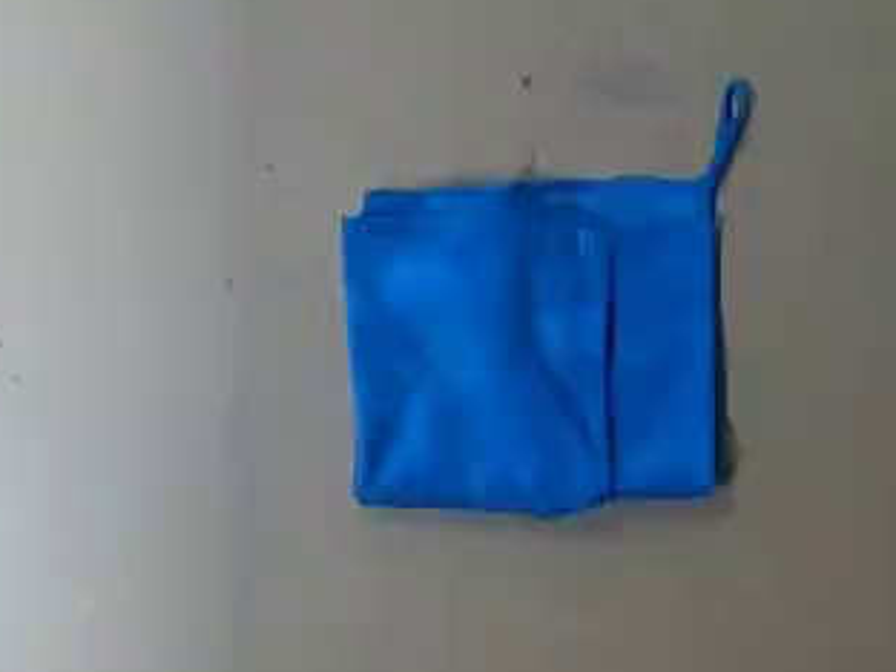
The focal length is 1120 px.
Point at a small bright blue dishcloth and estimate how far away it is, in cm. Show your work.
Pixel: (538, 371)
Edges: (346, 297), (719, 297)
Size in pixels = 719 - 346 = 373 px
True size: about 17.0 cm
Distance = focal length * true size / size in pixels = 1120 * 17.0 / 373 = 51.0 cm
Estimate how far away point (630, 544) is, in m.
0.53
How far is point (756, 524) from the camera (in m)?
0.53
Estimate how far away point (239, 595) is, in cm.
54.7
